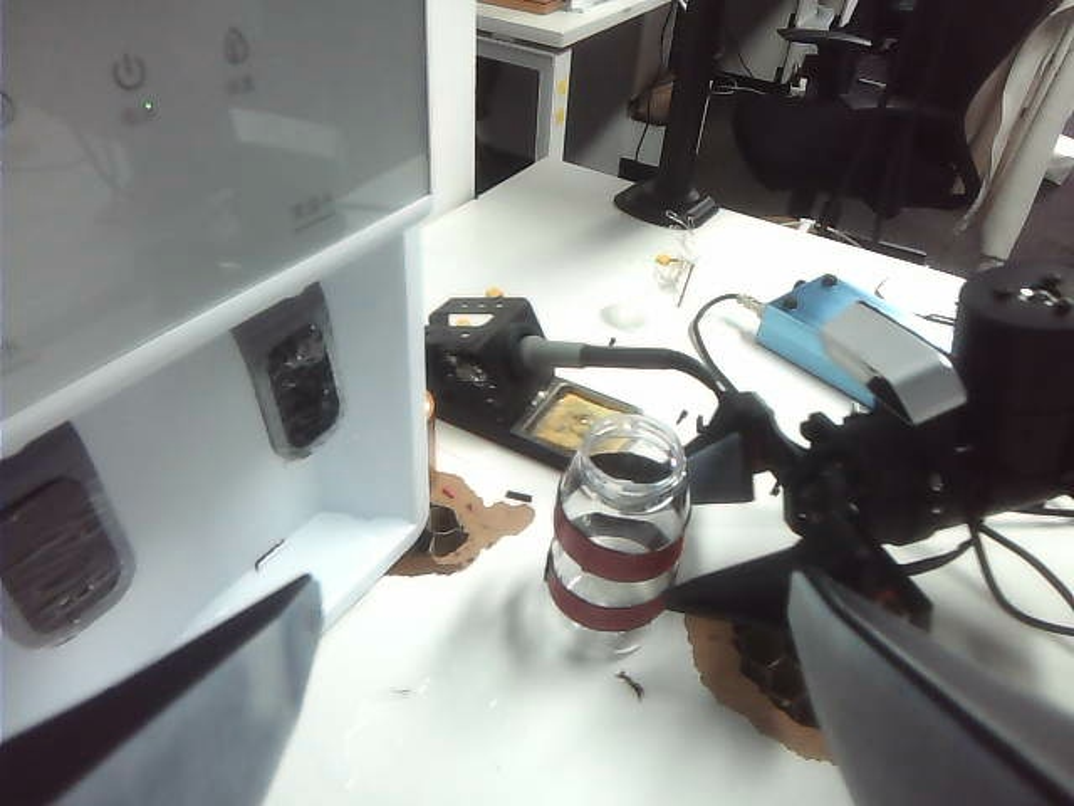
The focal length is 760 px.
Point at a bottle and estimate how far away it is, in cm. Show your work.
Pixel: (620, 538)
Endpoints: (553, 523), (682, 548)
Size in pixels = √((682 - 553)² + (548 - 523)²) = 131 px
Physical size ≈ 6.0 cm
Distance = focal length × physical size / size in pixels = 760 × 6.0 / 131 = 34.8 cm
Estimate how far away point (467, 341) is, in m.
0.509
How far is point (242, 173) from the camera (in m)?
0.231
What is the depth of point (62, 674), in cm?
32.0
